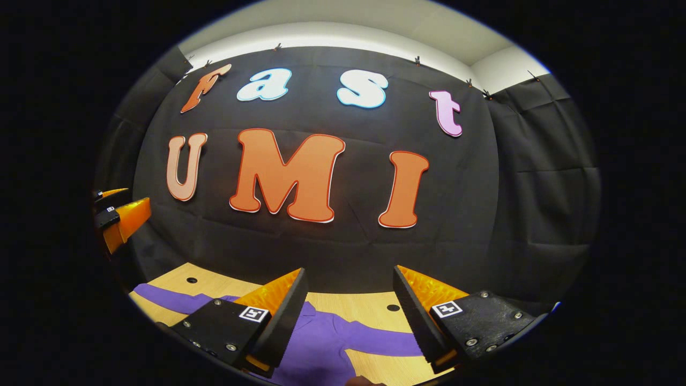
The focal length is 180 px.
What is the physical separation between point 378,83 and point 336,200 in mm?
546

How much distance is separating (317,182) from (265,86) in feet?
1.569

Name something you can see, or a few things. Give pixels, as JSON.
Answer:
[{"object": "shirt", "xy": [321, 348]}, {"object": "sleeve", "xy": [383, 343]}]

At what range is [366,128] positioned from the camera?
0.526 m

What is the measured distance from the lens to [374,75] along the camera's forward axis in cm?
51.9

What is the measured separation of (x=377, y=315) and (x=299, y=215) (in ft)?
1.650

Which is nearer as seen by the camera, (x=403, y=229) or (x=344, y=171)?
(x=344, y=171)

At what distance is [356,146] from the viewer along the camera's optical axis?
20.73 inches

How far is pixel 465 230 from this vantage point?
66.0cm

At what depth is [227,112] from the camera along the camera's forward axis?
0.443 meters

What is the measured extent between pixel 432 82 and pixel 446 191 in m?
0.595

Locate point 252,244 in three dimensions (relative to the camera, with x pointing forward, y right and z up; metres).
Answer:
(0.534, -0.327, -0.183)

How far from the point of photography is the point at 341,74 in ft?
1.641

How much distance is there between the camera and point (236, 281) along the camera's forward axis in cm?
56.0

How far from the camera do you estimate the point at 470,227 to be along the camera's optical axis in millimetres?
662

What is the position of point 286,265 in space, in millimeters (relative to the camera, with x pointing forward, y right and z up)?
(572, -213, -278)

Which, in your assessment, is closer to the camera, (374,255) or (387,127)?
(387,127)
